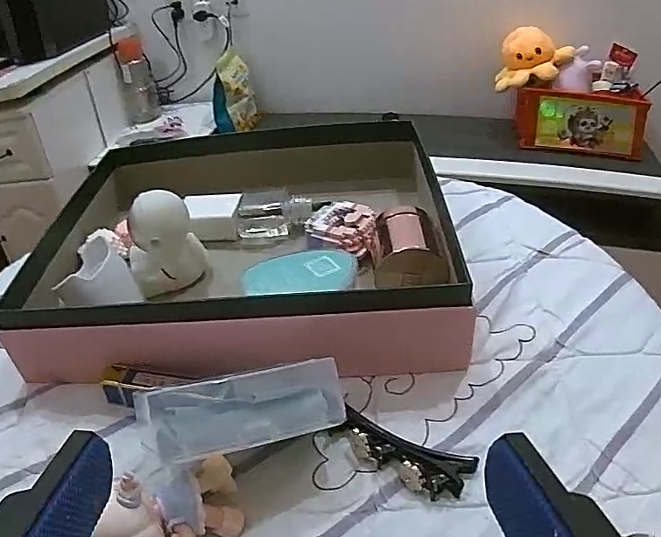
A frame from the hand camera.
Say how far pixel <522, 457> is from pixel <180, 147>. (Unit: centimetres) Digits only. 42.9
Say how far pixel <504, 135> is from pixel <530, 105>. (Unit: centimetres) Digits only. 14.8
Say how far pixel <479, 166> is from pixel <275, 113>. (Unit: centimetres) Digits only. 66.2
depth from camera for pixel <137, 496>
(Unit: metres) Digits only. 0.207
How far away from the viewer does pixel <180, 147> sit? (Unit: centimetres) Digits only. 46.5
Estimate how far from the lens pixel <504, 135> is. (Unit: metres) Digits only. 1.323
